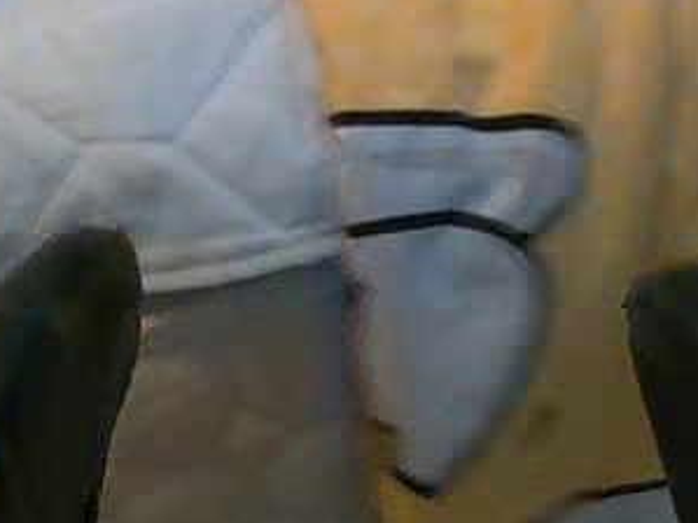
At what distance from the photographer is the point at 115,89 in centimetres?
36.8

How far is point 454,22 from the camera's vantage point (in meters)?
0.393

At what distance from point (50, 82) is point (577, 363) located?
25.5 centimetres

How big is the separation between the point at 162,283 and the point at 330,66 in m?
0.111

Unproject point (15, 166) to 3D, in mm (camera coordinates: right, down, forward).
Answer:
(-127, -36, 353)

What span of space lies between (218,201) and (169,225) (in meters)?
0.021

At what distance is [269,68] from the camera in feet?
1.247

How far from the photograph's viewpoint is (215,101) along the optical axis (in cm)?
37.2

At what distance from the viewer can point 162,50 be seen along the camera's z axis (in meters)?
0.378

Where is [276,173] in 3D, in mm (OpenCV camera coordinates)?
(-29, -34, 369)

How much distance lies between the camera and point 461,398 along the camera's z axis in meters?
0.410

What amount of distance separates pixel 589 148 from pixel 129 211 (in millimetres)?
189

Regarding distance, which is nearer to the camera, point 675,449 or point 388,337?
point 675,449

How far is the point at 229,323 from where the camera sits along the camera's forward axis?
39.0cm

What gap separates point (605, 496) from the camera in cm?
48.0

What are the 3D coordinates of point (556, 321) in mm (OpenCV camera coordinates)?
(89, 25, 411)

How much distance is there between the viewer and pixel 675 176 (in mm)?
405

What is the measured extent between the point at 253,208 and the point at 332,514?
183mm

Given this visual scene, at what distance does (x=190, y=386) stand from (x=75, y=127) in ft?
0.387

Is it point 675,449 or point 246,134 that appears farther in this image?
point 246,134

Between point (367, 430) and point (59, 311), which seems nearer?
point (59, 311)
